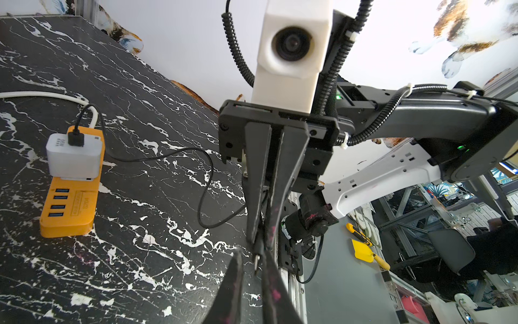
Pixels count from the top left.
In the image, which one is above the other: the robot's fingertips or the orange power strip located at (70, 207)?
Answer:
the orange power strip located at (70, 207)
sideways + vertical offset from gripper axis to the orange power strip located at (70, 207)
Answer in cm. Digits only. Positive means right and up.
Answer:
-23.7, -7.2
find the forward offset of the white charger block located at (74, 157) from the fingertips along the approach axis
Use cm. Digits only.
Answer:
14.5
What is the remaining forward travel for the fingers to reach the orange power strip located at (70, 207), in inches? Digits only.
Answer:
4.8
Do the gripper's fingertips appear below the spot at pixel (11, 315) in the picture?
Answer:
no
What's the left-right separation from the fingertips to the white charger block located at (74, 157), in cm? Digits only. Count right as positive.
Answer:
-22.8
